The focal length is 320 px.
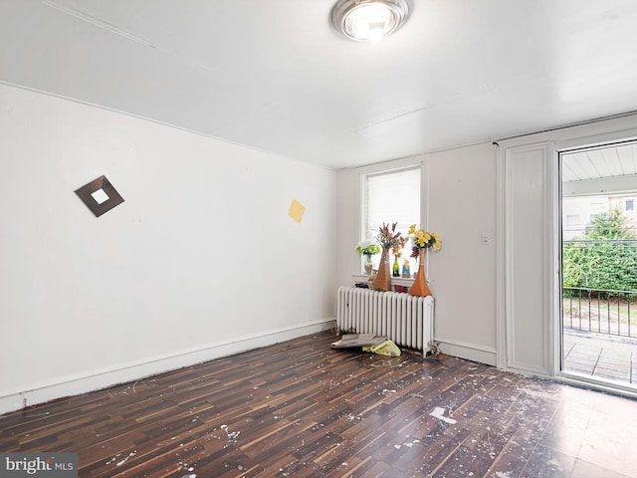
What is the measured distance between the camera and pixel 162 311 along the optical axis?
3.13 m

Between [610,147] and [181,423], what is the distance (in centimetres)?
433

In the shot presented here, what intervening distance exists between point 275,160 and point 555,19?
3078 mm

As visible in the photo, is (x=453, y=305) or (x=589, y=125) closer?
(x=589, y=125)

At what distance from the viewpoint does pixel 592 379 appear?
9.50ft

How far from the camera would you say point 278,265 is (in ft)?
13.7

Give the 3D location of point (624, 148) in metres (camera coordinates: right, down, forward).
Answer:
(3.27, -0.96, 3.44)

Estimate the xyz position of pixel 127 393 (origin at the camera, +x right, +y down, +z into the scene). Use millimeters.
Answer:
(-1575, 1279, 2660)

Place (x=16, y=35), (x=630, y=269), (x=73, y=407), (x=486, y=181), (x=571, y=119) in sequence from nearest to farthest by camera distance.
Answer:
(x=16, y=35)
(x=73, y=407)
(x=571, y=119)
(x=486, y=181)
(x=630, y=269)

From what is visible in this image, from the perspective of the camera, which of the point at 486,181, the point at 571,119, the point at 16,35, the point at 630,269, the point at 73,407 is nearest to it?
the point at 16,35

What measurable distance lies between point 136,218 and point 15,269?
3.00 ft

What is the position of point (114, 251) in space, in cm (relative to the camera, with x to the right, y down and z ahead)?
(-180, 11, 284)

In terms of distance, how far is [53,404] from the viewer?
245cm

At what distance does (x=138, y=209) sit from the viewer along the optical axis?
2.99 m

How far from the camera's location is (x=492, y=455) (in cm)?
191

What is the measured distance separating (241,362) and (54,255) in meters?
1.94

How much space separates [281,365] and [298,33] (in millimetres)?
2915

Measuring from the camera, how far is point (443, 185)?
3.80 metres

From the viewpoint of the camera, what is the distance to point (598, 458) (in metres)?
1.89

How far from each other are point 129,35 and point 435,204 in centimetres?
329

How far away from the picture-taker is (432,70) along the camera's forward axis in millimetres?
2074

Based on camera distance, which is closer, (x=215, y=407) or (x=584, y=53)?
(x=584, y=53)
